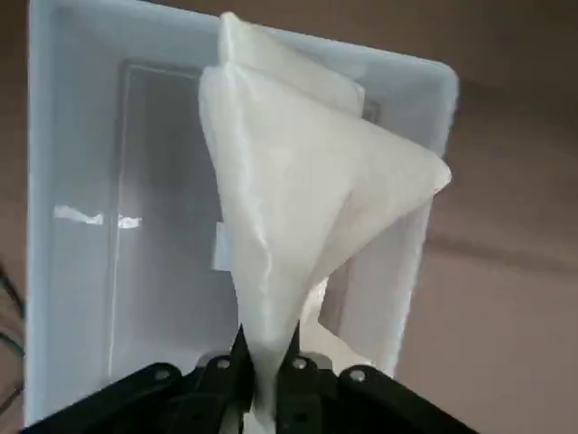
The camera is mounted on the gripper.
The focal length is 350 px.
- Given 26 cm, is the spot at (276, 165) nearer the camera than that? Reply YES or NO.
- YES
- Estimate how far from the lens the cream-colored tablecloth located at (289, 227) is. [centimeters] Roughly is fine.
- 13 cm
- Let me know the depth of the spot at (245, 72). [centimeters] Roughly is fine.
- 13 cm
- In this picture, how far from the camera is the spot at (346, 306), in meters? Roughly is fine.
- 0.34 m
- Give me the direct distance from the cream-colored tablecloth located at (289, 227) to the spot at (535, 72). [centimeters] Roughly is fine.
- 32 cm
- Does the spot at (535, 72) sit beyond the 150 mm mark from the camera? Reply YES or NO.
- YES
